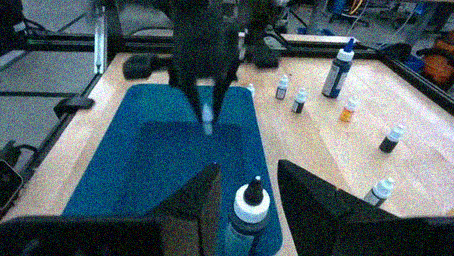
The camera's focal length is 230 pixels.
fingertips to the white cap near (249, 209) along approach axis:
4.8 cm
